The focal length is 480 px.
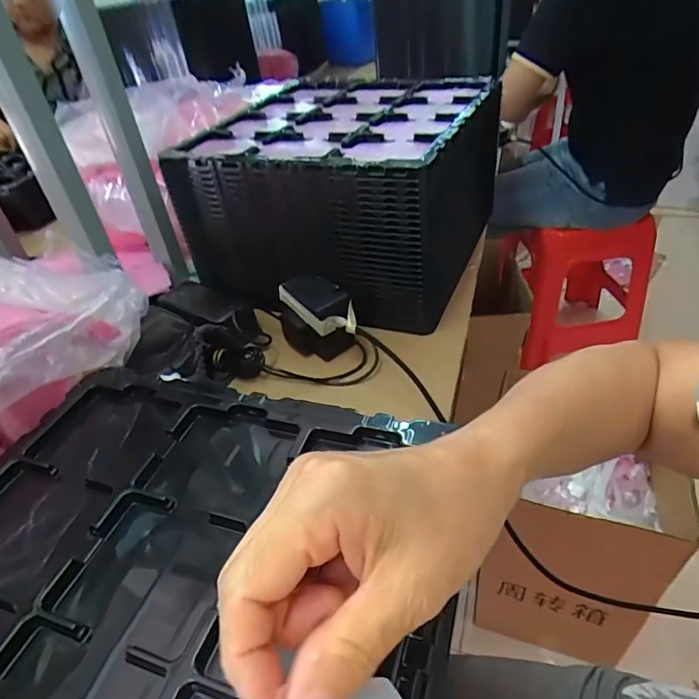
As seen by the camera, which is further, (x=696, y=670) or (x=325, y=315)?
(x=696, y=670)

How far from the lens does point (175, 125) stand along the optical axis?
716mm

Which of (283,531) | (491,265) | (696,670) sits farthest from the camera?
(491,265)

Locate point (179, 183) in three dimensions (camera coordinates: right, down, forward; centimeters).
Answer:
(-20.4, -19.9, 57.2)

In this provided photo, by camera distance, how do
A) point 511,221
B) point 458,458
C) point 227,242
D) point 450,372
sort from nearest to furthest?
point 458,458 → point 450,372 → point 227,242 → point 511,221

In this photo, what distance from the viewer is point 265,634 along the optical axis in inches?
6.15

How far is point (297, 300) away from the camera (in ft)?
1.72

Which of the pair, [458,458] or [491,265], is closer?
[458,458]

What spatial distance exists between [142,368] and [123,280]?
0.10m

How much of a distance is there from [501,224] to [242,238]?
37.73 inches

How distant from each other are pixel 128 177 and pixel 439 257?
17.29 inches

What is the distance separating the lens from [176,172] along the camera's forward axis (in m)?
0.57

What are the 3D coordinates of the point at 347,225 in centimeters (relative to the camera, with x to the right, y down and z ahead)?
(-0.3, -13.2, 50.7)

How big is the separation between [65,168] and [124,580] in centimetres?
43.6

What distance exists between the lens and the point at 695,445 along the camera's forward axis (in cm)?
29.7

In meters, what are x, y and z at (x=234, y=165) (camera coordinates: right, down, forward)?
(-0.126, -0.203, 0.524)

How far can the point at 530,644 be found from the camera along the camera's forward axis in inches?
36.05

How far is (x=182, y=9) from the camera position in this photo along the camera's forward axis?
1160 millimetres

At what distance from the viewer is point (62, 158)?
50.8 centimetres

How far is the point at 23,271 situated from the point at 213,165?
26.5cm

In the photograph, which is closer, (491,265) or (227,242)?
(227,242)

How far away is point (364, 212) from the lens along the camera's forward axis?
48.8 cm

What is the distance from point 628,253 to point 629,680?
3.461 feet
